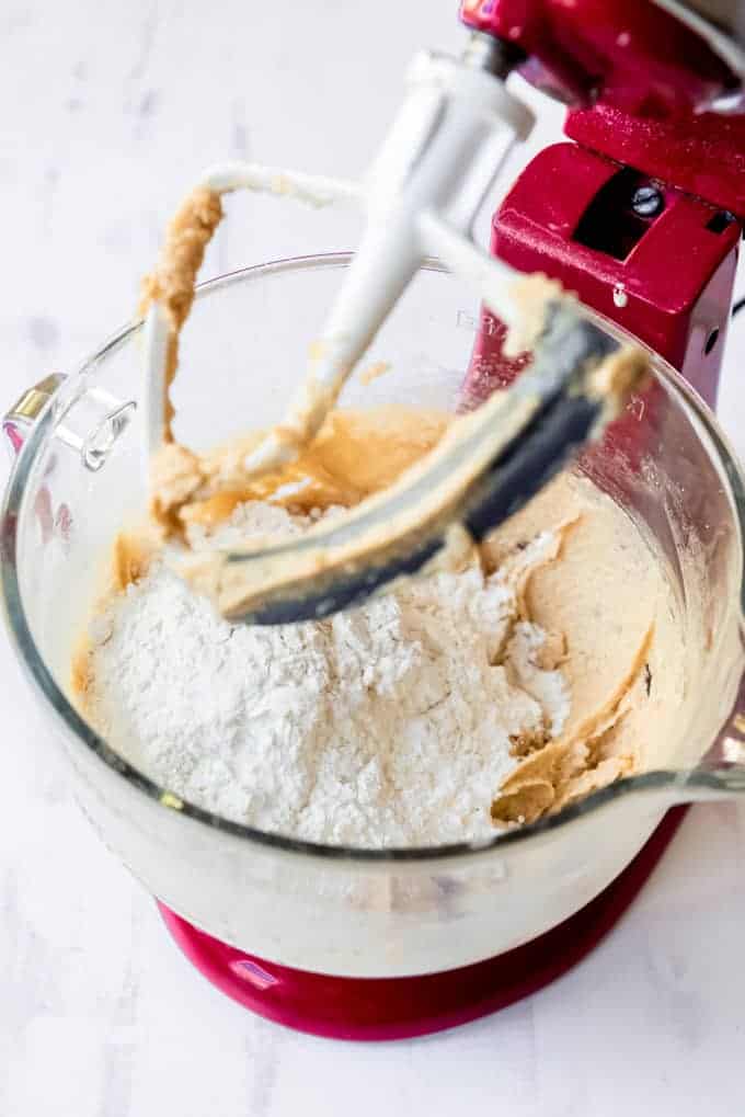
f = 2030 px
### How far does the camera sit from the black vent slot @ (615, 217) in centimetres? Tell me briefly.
The camera is 71.2cm from the black vent slot @ (615, 217).

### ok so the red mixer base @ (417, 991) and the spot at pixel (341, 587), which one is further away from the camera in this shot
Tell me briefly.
Farther: the red mixer base @ (417, 991)

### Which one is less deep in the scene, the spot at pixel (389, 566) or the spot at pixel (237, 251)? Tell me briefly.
The spot at pixel (389, 566) is in front.

